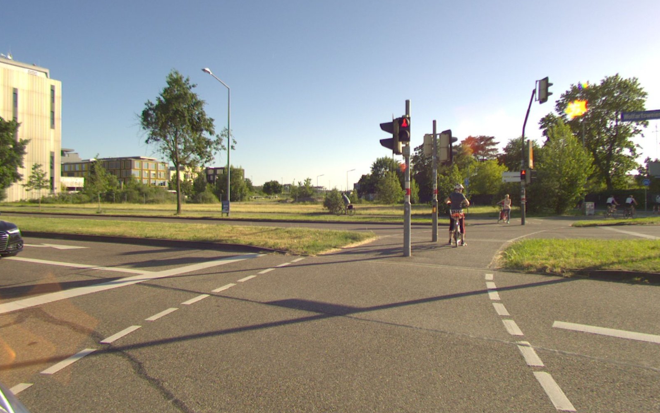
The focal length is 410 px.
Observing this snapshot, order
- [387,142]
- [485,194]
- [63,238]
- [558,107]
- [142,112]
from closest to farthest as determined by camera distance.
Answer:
[387,142] < [63,238] < [142,112] < [558,107] < [485,194]

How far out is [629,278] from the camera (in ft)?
21.6

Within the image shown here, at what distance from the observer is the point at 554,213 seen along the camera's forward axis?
32.8m

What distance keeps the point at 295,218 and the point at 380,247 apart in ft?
65.9

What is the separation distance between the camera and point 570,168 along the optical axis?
1257 inches

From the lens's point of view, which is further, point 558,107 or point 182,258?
point 558,107

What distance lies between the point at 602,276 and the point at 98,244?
42.1 feet

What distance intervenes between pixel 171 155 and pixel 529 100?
25.9 meters

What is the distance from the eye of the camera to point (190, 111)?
104 feet

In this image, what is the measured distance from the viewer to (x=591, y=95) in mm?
61131

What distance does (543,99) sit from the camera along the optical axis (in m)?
16.6

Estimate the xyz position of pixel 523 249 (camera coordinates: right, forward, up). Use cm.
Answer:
(449, 964, -97)

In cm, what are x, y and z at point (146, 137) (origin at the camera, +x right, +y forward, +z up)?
(-1576, 3533, 578)

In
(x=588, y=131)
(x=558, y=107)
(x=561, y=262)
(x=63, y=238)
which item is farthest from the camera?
(x=558, y=107)

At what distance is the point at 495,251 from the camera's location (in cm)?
1020

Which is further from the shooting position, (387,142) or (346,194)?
(346,194)

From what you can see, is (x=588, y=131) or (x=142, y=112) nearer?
(x=142, y=112)

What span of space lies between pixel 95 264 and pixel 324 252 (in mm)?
5118

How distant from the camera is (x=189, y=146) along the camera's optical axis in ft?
114

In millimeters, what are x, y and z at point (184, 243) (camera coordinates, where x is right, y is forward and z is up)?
(-3983, 11343, -971)

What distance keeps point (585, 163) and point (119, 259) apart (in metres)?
33.4

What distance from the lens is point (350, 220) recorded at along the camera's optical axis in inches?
1078

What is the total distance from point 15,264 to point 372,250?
810cm
